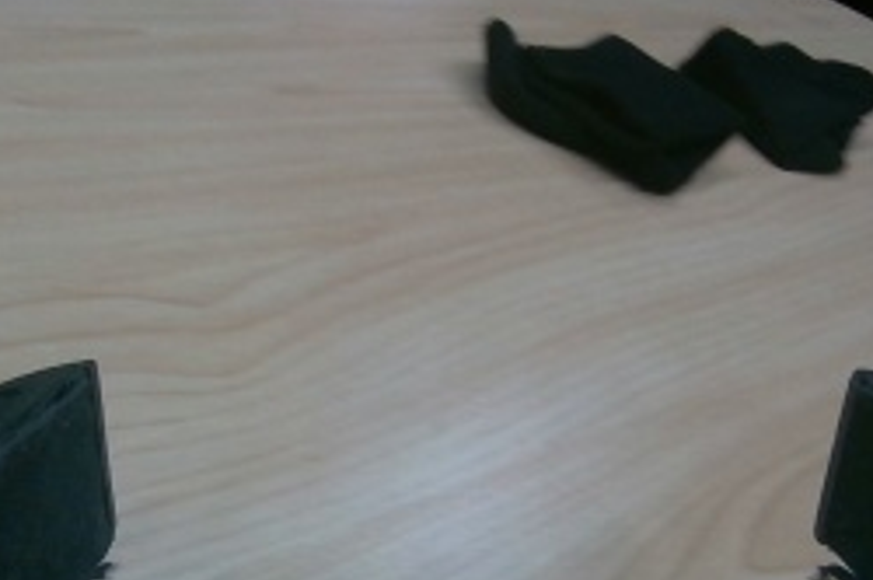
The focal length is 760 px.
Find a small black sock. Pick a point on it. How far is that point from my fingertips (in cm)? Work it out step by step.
Where the fingertips would meet: pixel (459, 421), depth ≈ 11.4 cm
Small black sock: pixel (598, 99), depth ≈ 28.5 cm
Ahead = object depth - fingertip depth = 28.5 - 11.4 = 17.1 cm
Right of the fingertips ≈ 6.7 cm
Down from the fingertips ≈ -11.0 cm
Distance = √(ahead² + right² + down²) = √(17.1² + 6.7² + (-11.0)²) = 21.4 cm
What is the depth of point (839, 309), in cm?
25.7
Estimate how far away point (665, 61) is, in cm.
41.0
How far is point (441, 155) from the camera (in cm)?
27.6
